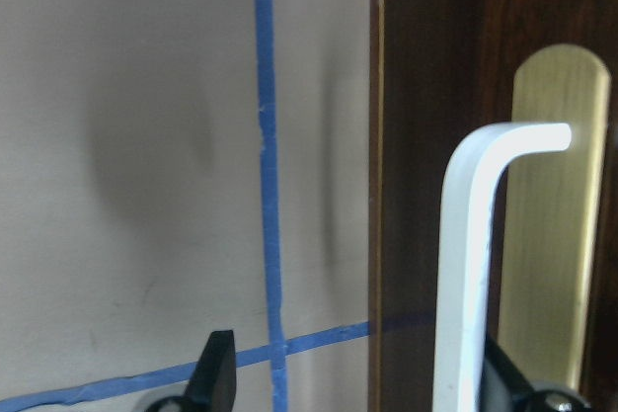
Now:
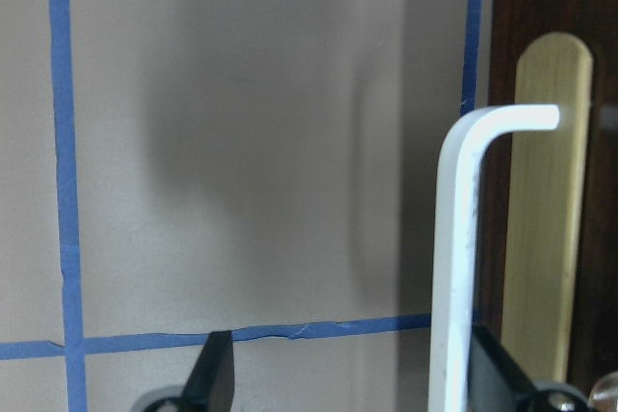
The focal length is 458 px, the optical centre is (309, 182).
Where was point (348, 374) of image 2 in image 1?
out of view
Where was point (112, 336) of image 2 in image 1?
out of view
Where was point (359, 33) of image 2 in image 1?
[117, 29]
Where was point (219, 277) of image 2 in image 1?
out of view
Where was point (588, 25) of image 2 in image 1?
moved
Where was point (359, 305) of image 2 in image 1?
[156, 352]
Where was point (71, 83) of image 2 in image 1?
out of view
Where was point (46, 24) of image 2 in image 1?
out of view
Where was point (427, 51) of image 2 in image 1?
[211, 50]
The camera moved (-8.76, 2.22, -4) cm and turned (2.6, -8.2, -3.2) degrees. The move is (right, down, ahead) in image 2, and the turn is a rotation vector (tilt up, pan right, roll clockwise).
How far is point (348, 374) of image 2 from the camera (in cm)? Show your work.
Match in image 1: out of view, so can't triangulate
Depth by eye ~ 30.8 cm
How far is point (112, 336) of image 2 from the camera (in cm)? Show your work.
Match in image 1: out of view, so can't triangulate
Depth by eye ~ 26.9 cm
